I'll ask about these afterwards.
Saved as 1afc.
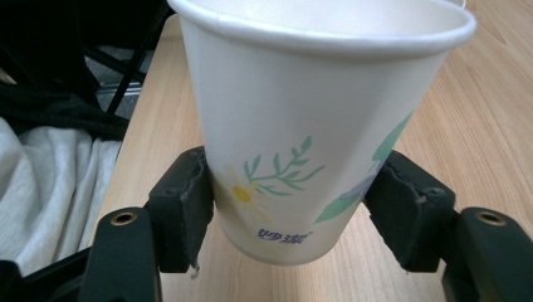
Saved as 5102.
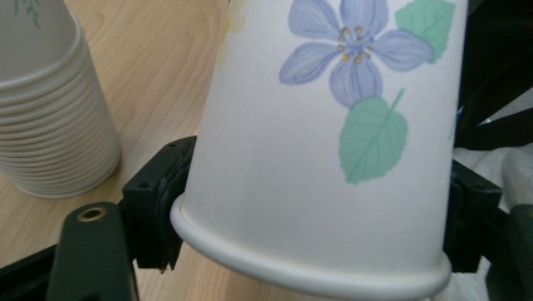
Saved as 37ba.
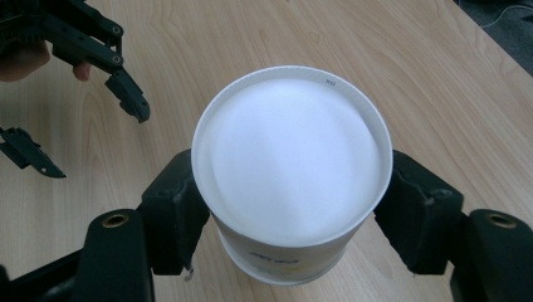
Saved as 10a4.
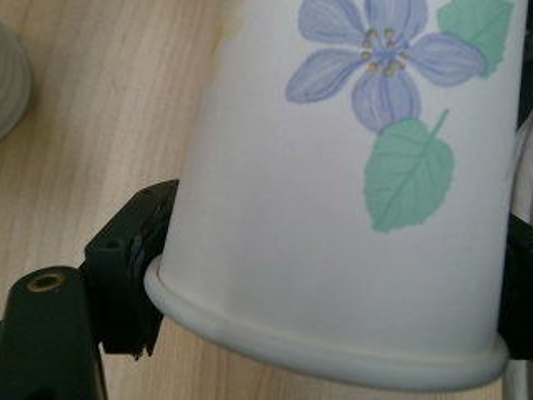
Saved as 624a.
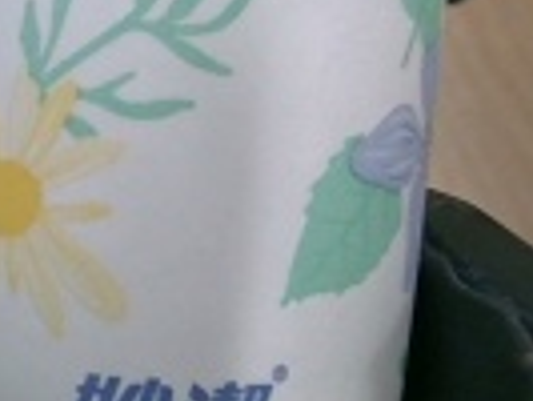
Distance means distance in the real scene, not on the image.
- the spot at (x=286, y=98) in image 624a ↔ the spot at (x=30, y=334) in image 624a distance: 3cm
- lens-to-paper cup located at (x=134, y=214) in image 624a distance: 6cm
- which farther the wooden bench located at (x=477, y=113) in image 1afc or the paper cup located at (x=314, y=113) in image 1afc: The wooden bench
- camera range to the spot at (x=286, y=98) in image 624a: 7cm
